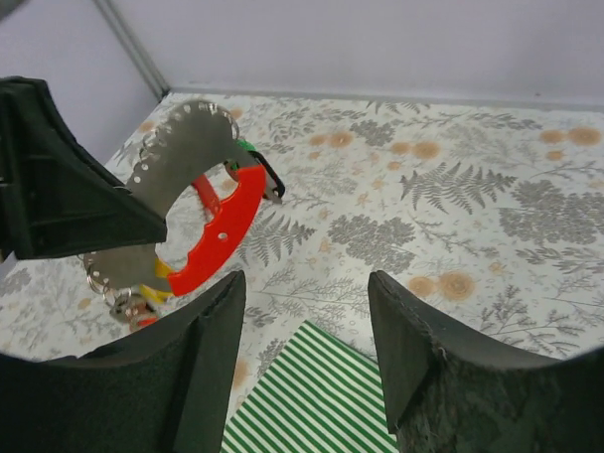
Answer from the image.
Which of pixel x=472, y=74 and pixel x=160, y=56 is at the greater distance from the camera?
pixel x=160, y=56
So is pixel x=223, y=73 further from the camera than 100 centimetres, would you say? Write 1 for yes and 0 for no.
0
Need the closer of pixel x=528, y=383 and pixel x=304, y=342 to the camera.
pixel x=528, y=383
